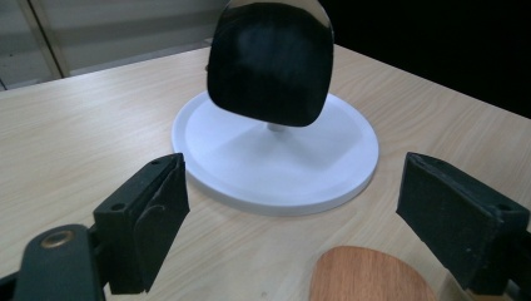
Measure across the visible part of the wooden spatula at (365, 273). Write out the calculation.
Physical size ≈ 6.9 cm
Opposite edges: (313, 273), (418, 273)
Size in the image = 418 - 313 = 105 px
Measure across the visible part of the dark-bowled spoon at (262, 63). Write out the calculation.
Physical size ≈ 8.8 cm
Opposite edges: (208, 63), (332, 63)
Size in the image = 332 - 208 = 124 px
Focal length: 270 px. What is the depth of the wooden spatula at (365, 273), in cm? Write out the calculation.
Distance = focal length · physical size / size in the image = 270 · 6.9 / 105 = 17.7 cm
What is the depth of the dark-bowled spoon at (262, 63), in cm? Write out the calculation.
Distance = focal length · physical size / size in the image = 270 · 8.8 / 124 = 19.2 cm
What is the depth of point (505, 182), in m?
0.26
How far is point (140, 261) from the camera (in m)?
0.07
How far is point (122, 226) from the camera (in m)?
0.06
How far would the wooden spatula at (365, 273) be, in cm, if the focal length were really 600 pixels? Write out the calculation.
Distance = focal length · physical size / size in the image = 600 · 6.9 / 105 = 39.4 cm
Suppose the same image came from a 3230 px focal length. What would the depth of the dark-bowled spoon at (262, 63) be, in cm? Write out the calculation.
Distance = focal length · physical size / size in the image = 3230 · 8.8 / 124 = 229.2 cm
